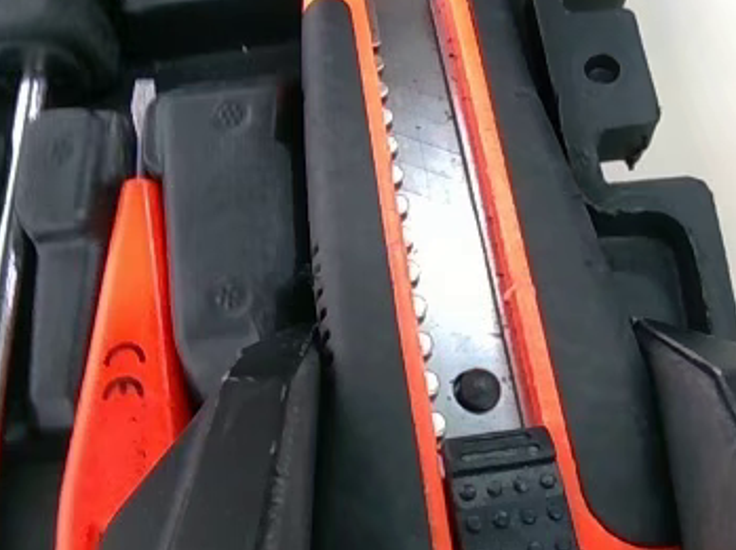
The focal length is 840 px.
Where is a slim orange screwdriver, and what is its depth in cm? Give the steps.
Position in the image: (131, 416)
Edge pixels: (87, 367), (185, 385)
Span in the image = √((185 - 87)² + (385 - 367)²) = 100 px
True span ≈ 1.3 cm
Depth = focal length · true span / span in the image = 840 · 1.3 / 100 = 10.9 cm
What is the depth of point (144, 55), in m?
0.144
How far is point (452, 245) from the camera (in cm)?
11.3
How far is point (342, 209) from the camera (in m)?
0.110
